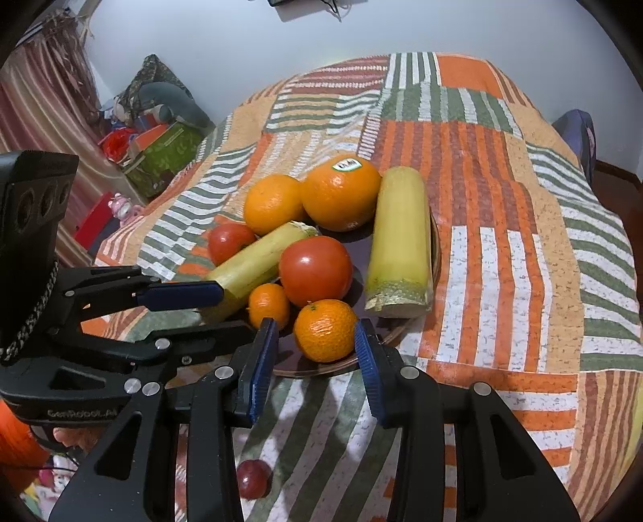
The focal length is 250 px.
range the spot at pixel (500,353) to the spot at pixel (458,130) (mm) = 259
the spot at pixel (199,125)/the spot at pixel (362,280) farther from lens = spot at pixel (199,125)
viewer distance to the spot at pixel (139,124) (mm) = 1054
